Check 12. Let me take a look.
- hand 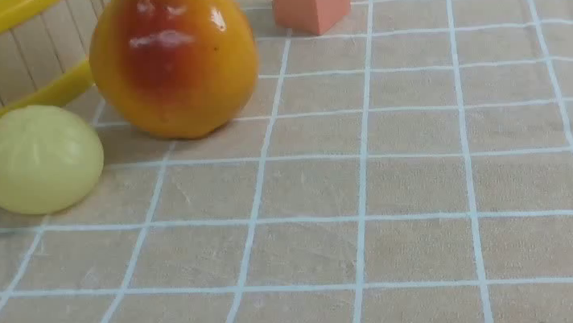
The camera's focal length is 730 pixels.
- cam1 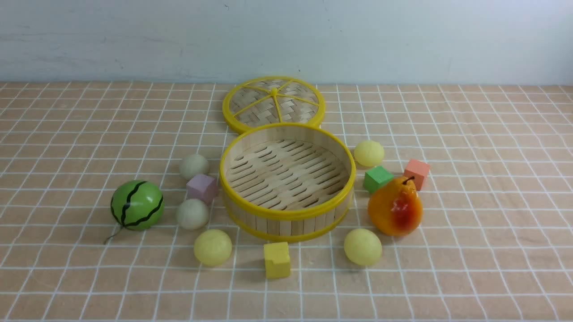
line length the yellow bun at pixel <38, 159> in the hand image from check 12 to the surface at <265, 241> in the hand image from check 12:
10.6 centimetres
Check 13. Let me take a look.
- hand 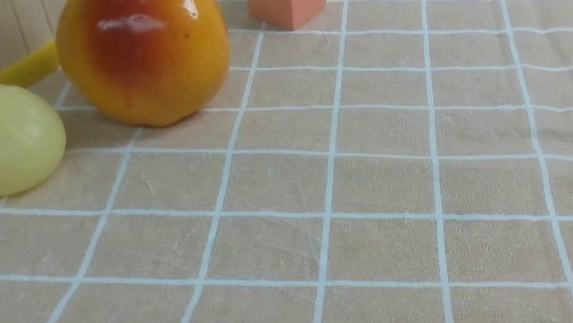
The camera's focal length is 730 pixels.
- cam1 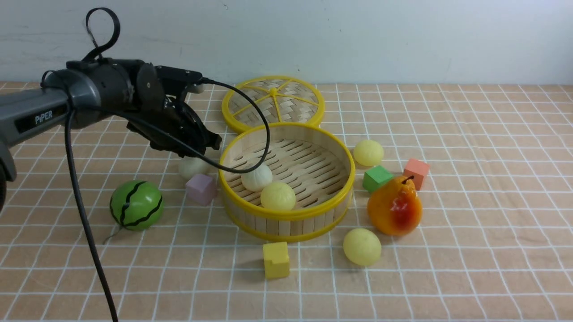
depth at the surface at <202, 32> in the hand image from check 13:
33.7 centimetres
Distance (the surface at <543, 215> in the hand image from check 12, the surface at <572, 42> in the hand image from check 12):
13.7 centimetres
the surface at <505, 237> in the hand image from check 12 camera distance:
29.1 centimetres
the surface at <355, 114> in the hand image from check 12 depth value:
36.8 centimetres
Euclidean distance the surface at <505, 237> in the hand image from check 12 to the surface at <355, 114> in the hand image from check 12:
10.9 centimetres
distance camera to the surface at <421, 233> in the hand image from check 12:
29.8 centimetres
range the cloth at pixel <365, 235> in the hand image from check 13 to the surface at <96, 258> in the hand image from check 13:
11.0 centimetres
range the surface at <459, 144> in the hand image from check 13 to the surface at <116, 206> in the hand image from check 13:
15.8 centimetres
